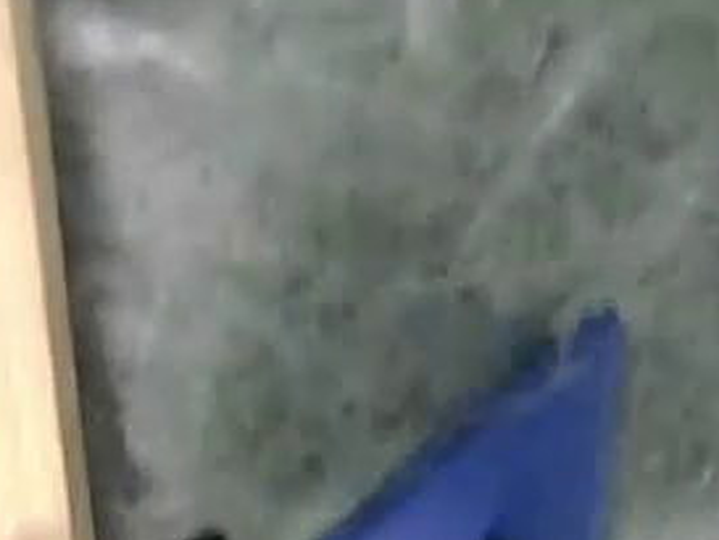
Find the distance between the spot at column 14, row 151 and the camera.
Around 10.3 centimeters.
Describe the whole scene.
The photo is a blurry close-up of a mottled grey-green surface with some pale streaks and dark spots. A blue pointed shape comes up from the bottom right, and a pale tan, wood-like strip runs down the left side.
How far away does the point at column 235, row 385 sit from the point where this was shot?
Around 11.9 centimeters.
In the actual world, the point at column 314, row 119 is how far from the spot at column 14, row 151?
Around 2.7 centimeters.
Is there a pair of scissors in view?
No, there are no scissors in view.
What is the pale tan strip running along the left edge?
It looks like a light wooden edge or board.
